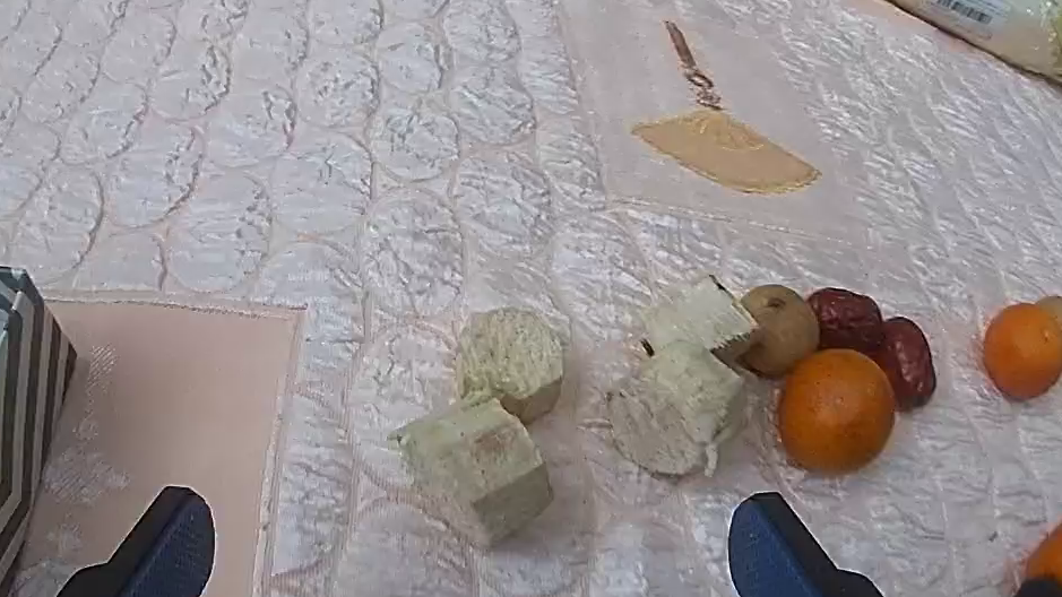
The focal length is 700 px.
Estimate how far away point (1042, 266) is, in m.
0.238
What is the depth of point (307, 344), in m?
0.173
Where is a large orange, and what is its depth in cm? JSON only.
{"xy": [832, 411], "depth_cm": 15.4}
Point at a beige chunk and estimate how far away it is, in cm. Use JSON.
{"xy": [475, 461], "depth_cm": 13.2}
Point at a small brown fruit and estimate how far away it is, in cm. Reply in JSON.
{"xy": [783, 313], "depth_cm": 17.4}
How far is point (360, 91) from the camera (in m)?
0.230
